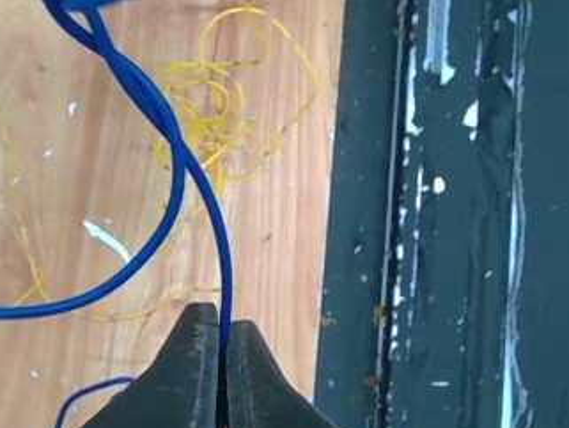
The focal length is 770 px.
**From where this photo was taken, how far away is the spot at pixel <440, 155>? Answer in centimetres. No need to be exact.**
42 centimetres

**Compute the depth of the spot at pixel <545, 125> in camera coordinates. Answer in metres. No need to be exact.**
0.43 metres

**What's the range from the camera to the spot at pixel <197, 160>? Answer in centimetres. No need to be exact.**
39 centimetres

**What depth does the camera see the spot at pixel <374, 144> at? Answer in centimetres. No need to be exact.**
42 centimetres

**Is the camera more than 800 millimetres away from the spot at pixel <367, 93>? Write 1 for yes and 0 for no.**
0

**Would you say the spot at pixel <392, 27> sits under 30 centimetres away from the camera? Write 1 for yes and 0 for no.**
0

